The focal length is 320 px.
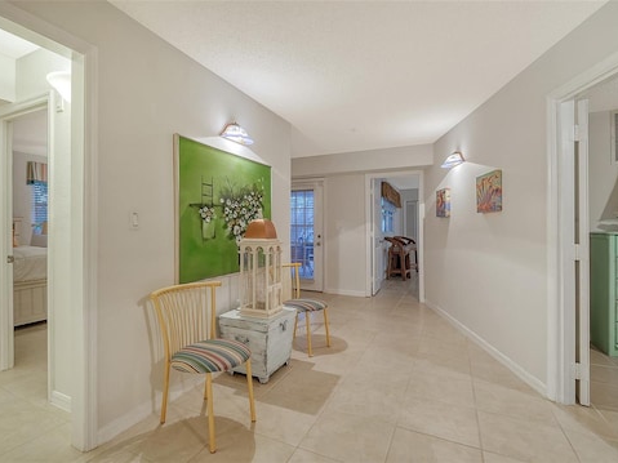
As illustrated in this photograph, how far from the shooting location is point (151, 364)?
1970mm

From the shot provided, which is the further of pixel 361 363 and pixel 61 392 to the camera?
pixel 361 363

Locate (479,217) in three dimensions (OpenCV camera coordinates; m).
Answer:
(1.73, -0.15, 3.45)

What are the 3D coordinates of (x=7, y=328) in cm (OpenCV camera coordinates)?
(-252, 80, 243)

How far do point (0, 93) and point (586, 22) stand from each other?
3988 millimetres

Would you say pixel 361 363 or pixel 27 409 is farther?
pixel 361 363

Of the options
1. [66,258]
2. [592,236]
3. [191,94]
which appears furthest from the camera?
[592,236]

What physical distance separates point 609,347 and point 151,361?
397 centimetres

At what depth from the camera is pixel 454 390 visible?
8.03 ft

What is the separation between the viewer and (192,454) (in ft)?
5.29

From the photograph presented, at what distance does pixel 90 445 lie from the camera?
1588 mm

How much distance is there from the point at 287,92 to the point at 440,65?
130 centimetres

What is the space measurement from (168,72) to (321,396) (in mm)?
2506

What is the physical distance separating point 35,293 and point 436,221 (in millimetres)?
5384

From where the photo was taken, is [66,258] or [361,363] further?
[361,363]

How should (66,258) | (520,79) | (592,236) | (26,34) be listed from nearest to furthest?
(26,34)
(66,258)
(520,79)
(592,236)

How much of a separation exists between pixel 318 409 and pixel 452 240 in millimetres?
2946

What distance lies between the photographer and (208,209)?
2450 mm

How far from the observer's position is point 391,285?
22.6ft

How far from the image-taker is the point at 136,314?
1.86 m

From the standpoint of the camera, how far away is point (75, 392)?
159 cm

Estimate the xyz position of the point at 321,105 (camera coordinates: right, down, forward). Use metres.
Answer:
(0.11, -1.32, 3.35)

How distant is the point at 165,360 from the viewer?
1888 mm
